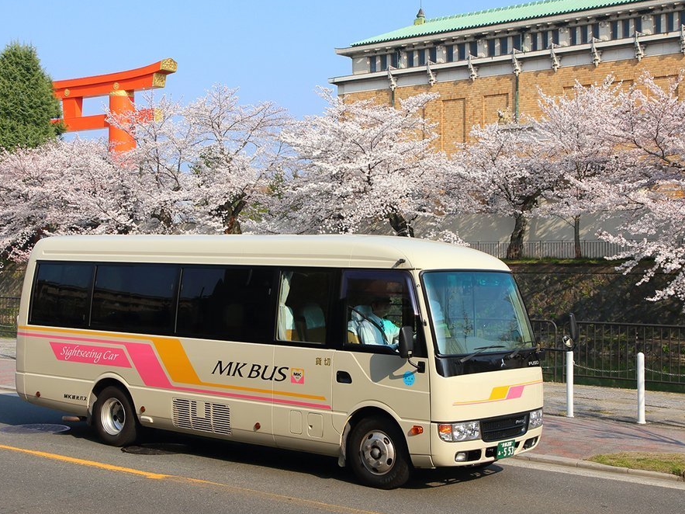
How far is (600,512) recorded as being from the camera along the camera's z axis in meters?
8.30

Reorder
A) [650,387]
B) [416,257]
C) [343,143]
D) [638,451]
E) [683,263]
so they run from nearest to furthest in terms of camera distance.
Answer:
1. [416,257]
2. [638,451]
3. [650,387]
4. [683,263]
5. [343,143]

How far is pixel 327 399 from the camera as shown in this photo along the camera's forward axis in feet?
30.7

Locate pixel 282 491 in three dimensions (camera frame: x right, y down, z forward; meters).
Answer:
(-0.61, 2.40, 8.94)

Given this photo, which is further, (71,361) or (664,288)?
(664,288)

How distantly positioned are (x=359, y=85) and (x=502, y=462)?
5919 centimetres

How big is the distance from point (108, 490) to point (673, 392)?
12432 millimetres

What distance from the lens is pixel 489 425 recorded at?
8.98 m

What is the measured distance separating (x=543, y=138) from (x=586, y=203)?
26.0ft

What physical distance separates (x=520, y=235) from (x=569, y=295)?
537 centimetres

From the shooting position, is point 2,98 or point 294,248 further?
point 2,98

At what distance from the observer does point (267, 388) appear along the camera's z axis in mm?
9813

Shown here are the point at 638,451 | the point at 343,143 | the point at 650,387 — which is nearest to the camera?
the point at 638,451

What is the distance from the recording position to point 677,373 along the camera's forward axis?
1740 cm

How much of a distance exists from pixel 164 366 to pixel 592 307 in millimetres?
19847

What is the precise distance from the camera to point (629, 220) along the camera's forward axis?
86.2ft

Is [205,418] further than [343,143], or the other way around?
[343,143]

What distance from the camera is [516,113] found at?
6028 centimetres

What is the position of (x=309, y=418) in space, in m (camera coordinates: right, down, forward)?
(-0.37, 1.77, 9.51)

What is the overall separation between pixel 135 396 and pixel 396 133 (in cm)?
2281

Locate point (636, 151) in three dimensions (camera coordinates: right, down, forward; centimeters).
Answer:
(904, -324, 2690)

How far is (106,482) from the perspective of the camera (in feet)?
30.1

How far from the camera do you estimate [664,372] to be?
1736 cm
